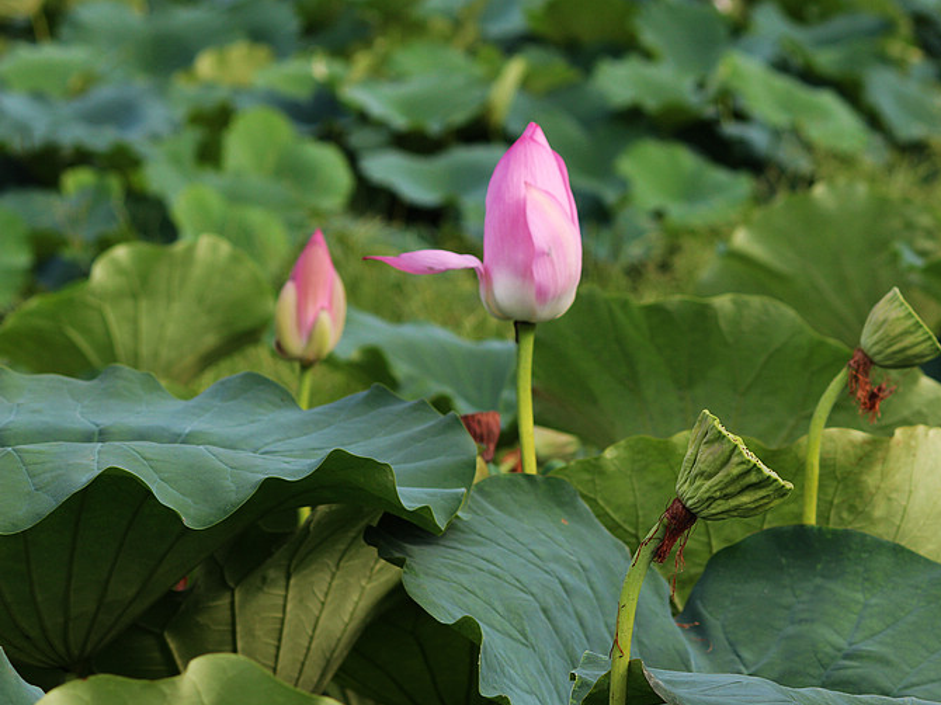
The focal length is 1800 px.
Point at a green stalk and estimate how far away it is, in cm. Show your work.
Position in the image: (305, 406)
Endpoints: (301, 523), (305, 365)
Apparent size = √((305 − 301)² + (523 − 365)²) = 158 px
True size ≈ 14.1 cm
Distance from the camera = focal length × true size / apparent size = 1800 × 14.1 / 158 = 160.6 cm
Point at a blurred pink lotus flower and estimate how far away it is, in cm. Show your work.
Position in the image: (520, 236)
Endpoints: (492, 315), (542, 129)
Apparent size = √((542 − 492)² + (315 − 129)²) = 193 px
True size ≈ 14.2 cm
Distance from the camera = focal length × true size / apparent size = 1800 × 14.2 / 193 = 132.4 cm
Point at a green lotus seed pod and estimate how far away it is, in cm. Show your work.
Position in the image: (725, 475)
Endpoints: (688, 447), (767, 507)
Apparent size = √((767 − 688)² + (507 − 447)²) = 99 px
True size ≈ 6.1 cm
Distance from the camera = focal length × true size / apparent size = 1800 × 6.1 / 99 = 110.9 cm
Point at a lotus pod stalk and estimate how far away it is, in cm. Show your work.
Position in the image: (874, 347)
Endpoints: (804, 521), (910, 308)
Apparent size = √((910 − 804)² + (521 − 308)²) = 238 px
True size ≈ 17.4 cm
Distance from the camera = focal length × true size / apparent size = 1800 × 17.4 / 238 = 131.6 cm
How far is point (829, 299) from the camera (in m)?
2.168
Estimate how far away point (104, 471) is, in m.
1.227
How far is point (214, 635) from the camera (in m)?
1.354
